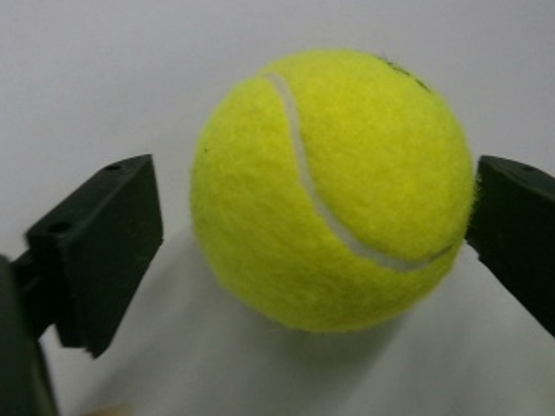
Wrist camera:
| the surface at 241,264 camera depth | 2.8 inches |
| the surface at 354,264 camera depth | 2.6 inches |
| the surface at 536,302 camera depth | 3.0 inches |
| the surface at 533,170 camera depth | 3.4 inches |
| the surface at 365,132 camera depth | 2.5 inches |
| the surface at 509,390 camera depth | 4.3 inches |
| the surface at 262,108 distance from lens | 2.7 inches |
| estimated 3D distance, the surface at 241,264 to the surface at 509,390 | 3.7 inches |
